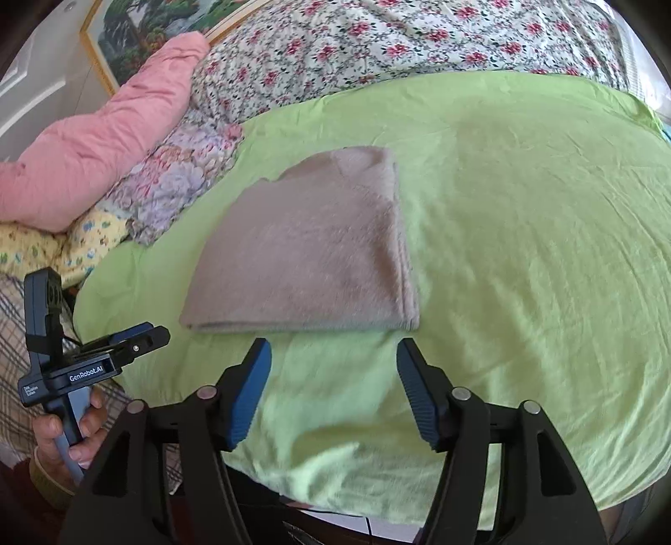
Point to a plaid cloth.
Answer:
(13,335)

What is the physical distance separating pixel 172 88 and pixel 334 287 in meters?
0.841

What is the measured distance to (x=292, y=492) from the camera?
13.7 cm

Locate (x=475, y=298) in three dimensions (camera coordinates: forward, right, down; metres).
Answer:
(0.170, 0.106, 0.017)

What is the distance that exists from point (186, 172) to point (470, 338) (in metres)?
0.738

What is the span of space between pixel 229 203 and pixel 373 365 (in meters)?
0.447

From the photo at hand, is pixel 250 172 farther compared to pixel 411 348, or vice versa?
pixel 250 172

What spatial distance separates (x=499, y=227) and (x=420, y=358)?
177 millimetres

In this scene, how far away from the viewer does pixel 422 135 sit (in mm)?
397

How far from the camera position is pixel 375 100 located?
19.27 inches

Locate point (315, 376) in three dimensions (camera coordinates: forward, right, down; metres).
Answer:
(0.186, -0.013, 0.076)

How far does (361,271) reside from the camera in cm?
18.8

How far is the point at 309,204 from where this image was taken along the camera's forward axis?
238mm

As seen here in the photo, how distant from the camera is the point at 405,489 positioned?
109 millimetres

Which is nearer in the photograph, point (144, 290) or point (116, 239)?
point (144, 290)

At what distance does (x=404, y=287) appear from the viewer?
170 millimetres

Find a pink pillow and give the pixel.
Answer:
[97, 142]

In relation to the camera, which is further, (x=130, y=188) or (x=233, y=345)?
(x=130, y=188)

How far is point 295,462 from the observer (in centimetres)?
14.8
